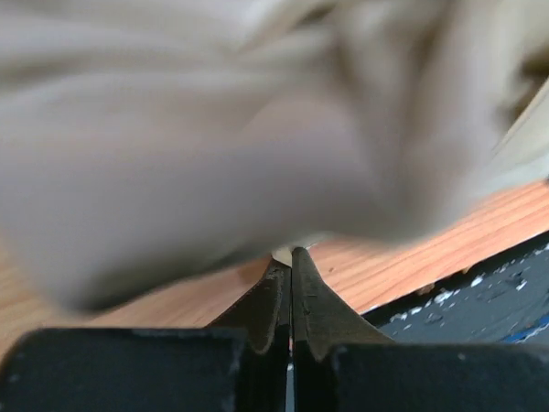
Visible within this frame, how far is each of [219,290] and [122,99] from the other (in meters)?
0.076

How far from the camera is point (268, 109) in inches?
4.00

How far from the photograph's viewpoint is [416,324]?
20.2cm

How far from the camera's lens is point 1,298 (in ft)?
0.393

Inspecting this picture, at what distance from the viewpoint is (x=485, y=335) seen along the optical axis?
232 millimetres

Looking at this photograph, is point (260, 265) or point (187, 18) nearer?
point (187, 18)

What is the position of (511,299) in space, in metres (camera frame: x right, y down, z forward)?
(0.143, 0.057, 0.229)

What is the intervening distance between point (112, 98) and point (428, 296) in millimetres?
174

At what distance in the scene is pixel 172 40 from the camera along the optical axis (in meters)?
0.099

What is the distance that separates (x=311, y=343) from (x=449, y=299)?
6.43 inches

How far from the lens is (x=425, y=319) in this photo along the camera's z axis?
0.203 meters

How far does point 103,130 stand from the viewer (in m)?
0.102

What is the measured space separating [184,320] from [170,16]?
10.1 centimetres

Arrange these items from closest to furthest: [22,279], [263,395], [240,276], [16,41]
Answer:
[263,395] → [16,41] → [22,279] → [240,276]

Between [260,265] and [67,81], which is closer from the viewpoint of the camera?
[67,81]

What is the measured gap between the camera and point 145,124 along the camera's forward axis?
4.03 inches

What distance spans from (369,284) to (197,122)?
11.2 cm

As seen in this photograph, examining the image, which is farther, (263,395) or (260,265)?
(260,265)

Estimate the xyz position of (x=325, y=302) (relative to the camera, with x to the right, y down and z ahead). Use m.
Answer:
(0.012, 0.023, 0.094)

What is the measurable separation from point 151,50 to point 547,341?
11.82 inches

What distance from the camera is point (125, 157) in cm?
10.6

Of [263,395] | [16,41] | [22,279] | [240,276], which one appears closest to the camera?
[263,395]

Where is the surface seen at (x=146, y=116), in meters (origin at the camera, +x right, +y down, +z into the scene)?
(-0.032, -0.023, 0.102)
